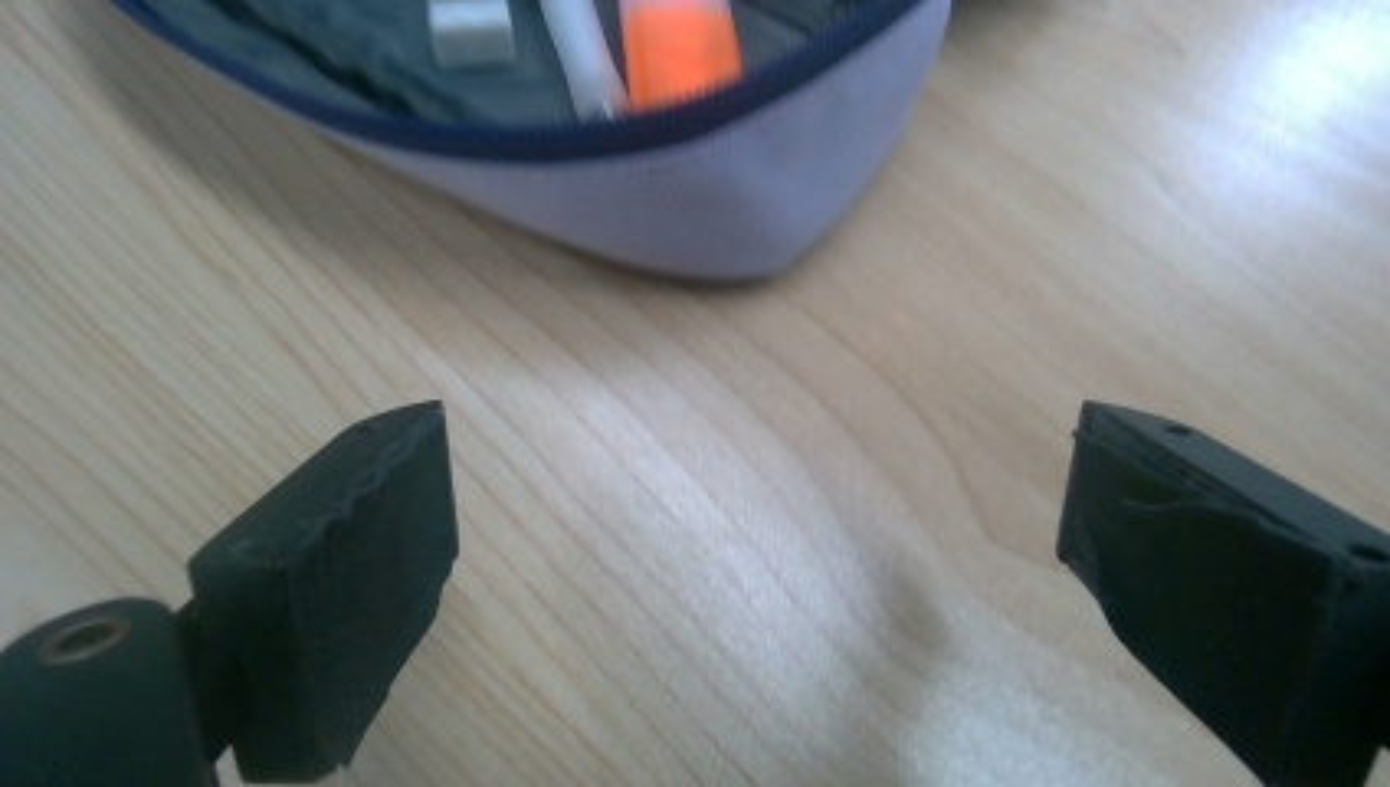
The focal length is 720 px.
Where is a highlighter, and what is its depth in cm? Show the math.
Pixel: (696, 57)
Edges: (628, 56), (736, 46)
Apparent size = √((736 − 628)² + (56 − 46)²) = 108 px
Physical size ≈ 2.3 cm
Distance from the camera = focal length × physical size ÷ apparent size = 720 × 2.3 ÷ 108 = 15.3 cm
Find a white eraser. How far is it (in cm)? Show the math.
Pixel: (460, 47)
Edges: (434, 34), (513, 34)
Apparent size = 513 − 434 = 79 px
Physical size ≈ 1.7 cm
Distance from the camera = focal length × physical size ÷ apparent size = 720 × 1.7 ÷ 79 = 15.5 cm
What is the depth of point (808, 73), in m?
0.118
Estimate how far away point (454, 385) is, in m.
0.134
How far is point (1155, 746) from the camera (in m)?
0.115
